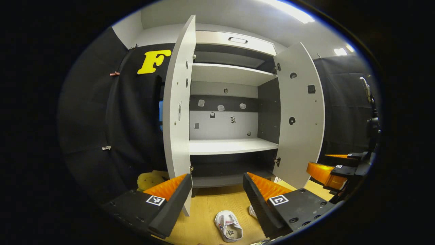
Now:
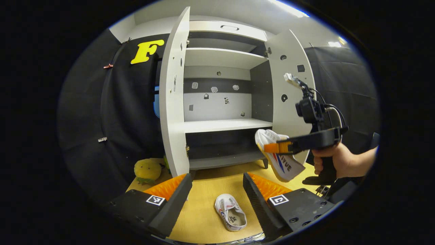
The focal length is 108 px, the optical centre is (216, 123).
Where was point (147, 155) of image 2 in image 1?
[150, 168]
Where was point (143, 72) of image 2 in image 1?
[149, 84]
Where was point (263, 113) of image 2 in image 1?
[269, 133]
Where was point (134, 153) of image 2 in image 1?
[137, 164]
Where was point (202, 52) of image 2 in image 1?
[209, 68]
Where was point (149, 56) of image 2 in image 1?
[155, 67]
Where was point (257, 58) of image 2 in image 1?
[265, 75]
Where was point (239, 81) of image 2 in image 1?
[246, 99]
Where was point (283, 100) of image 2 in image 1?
[291, 123]
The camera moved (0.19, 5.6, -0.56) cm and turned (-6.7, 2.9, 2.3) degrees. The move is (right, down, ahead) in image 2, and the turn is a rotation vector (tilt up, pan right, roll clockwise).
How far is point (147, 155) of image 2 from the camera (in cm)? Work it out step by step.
Match in image 1: (150, 168)
Lens distortion: too large to triangulate
Estimated depth ≈ 74.1 cm
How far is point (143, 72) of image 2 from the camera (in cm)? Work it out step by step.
Match in image 1: (149, 84)
Lens distortion: too large to triangulate
Estimated depth ≈ 64.2 cm
